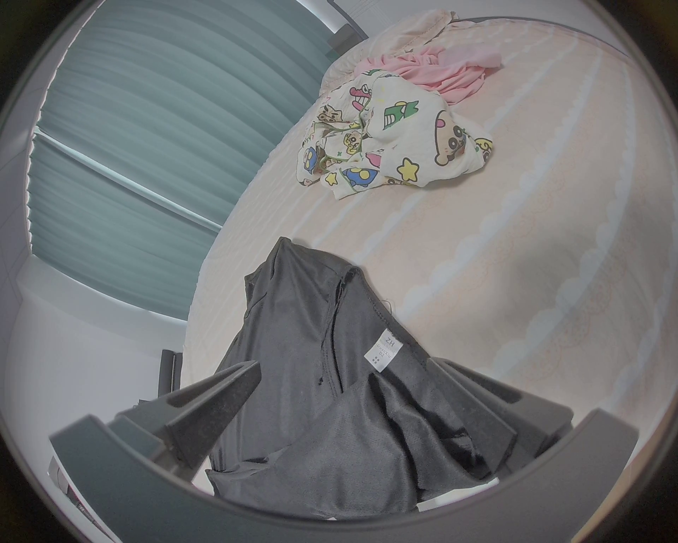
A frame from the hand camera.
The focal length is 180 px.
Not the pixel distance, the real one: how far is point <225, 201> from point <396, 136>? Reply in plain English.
1632 mm
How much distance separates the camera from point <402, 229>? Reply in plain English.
Roughly 172 mm from the viewpoint.
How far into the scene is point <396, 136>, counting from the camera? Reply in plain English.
Estimated at 155 mm.
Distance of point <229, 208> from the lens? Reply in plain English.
Looks like 1398 mm.
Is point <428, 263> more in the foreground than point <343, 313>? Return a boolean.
true
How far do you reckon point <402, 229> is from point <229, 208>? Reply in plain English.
approx 1669 mm
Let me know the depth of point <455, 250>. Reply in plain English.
I'd estimate 133 mm.
